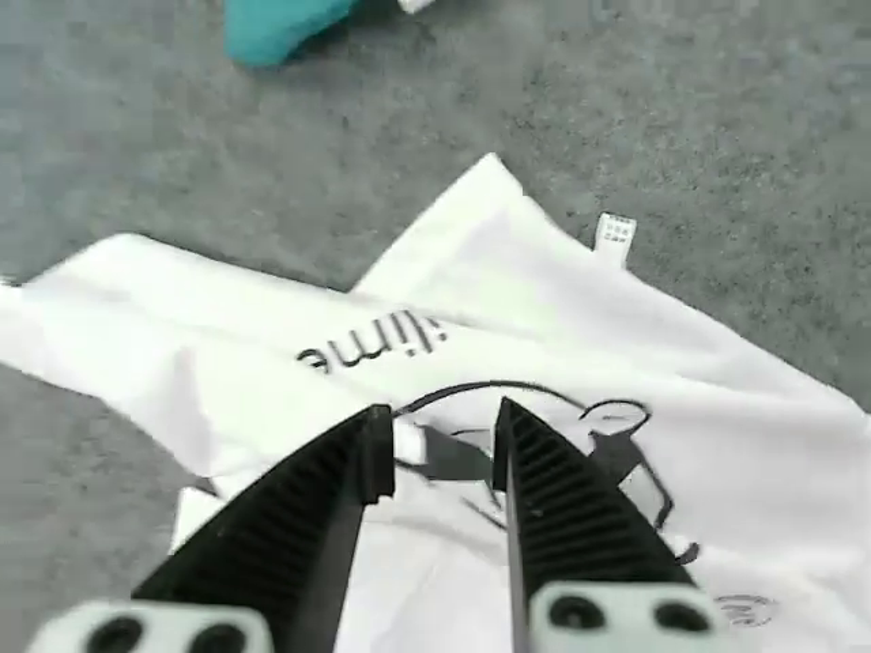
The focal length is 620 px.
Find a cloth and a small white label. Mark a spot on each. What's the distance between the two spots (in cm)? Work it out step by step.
Cloth: pixel (234, 363), depth ~ 23.2 cm
Small white label: pixel (615, 231), depth ~ 22.2 cm
Offset across the image ~ 14.7 cm
Depth offset = 23.2 - 22.2 = 1.0 cm
Distance = sqrt(offset across the image**2 + depth offset**2) = sqrt(14.7**2 + 1.0**2) = 14.7 cm
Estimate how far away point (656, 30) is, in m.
0.21
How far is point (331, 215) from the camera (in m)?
0.22
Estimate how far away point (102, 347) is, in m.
0.23
